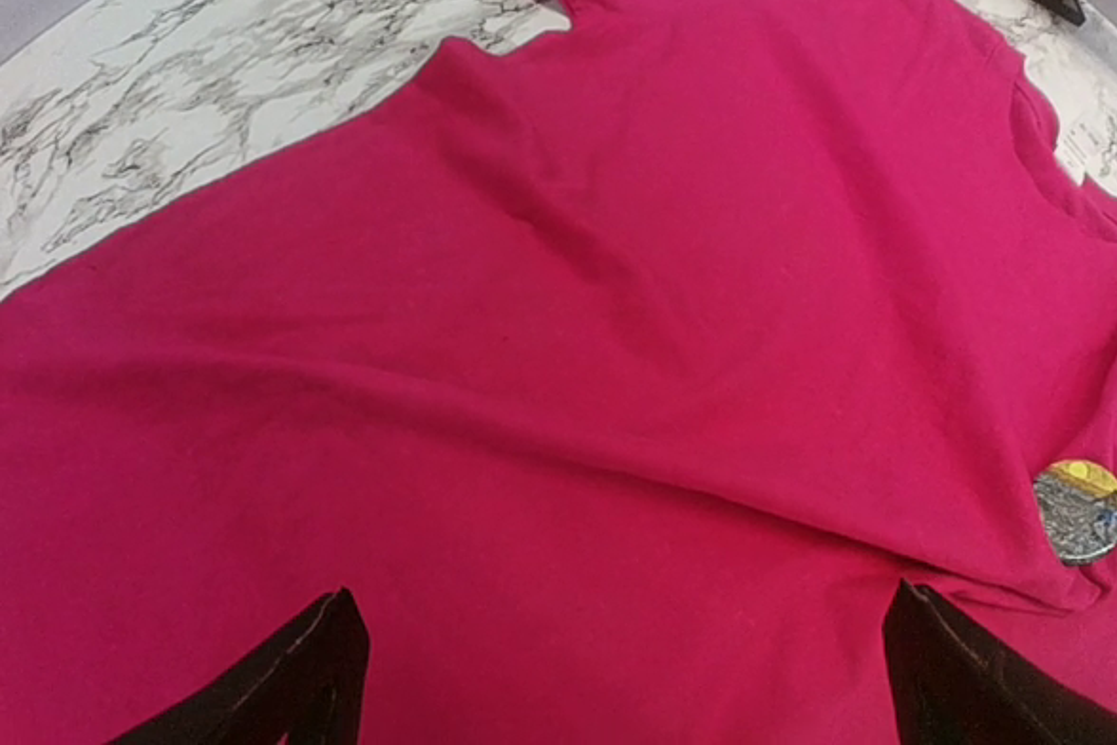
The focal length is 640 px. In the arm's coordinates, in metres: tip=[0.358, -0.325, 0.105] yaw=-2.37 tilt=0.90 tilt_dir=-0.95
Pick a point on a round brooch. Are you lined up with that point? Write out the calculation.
Round brooch: pixel (1079, 512)
Going straight down, the gripper lands at: (572, 618)
Offset right in the image ~ 0.188 m
Offset up in the image ~ 0.018 m
Image right, in the arm's axes = (cos(yaw), sin(yaw)) = (cos(-2.37), sin(-2.37)) = (-0.717, -0.697)
Image up, in the arm's axes = (-sin(yaw), cos(yaw)) = (0.697, -0.717)
Move = offset right * image right + offset up * image up = 0.188 * (-0.717, -0.697) + 0.018 * (0.697, -0.717) = (-0.122, -0.144) m
Target = tip + move = (0.358, -0.325) + (-0.122, -0.144) = (0.236, -0.469) m
Distance to move = sqrt((-0.122)**2 + (-0.144)**2) = 0.189 m
Lined up (within 0.02 m)? 0.189 >= 0.02, so no
